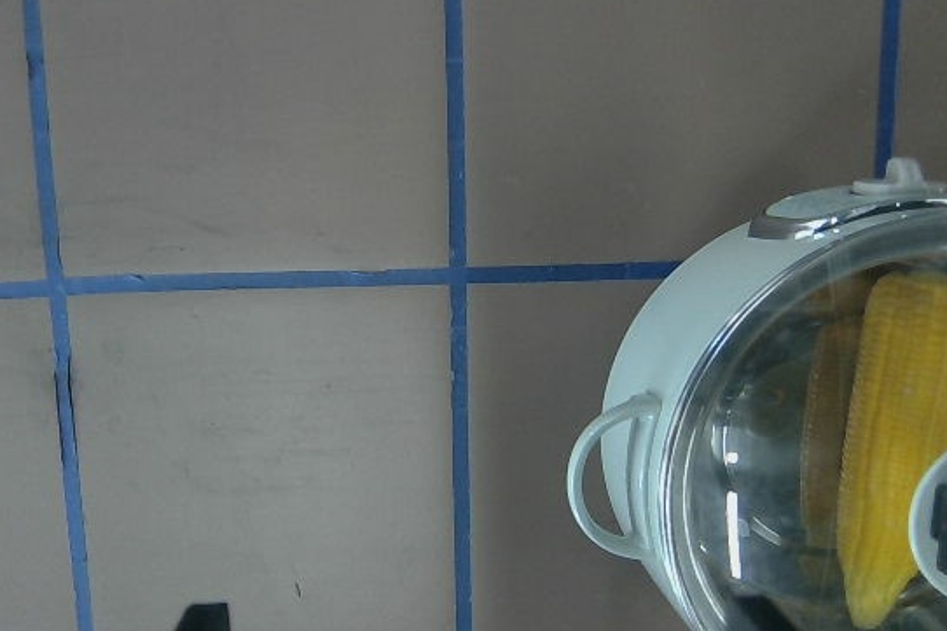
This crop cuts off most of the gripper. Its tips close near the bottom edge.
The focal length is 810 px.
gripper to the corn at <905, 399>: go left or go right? right
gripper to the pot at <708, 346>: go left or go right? right
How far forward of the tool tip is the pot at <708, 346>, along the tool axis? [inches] 7.3 inches
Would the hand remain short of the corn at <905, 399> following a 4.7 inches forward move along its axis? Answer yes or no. yes
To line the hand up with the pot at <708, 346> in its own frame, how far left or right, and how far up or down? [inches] right: 4.5 inches, up: 1.2 inches
